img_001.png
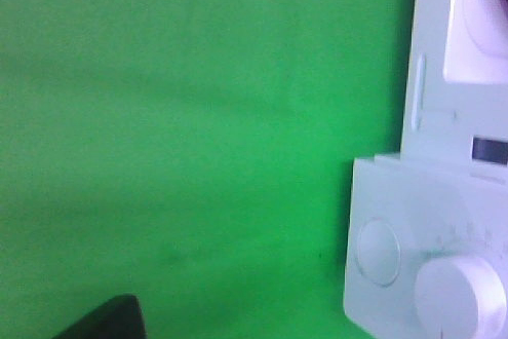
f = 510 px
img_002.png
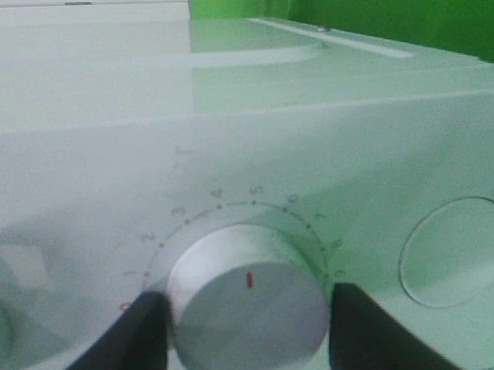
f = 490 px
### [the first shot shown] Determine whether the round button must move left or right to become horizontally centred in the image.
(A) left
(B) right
(A)

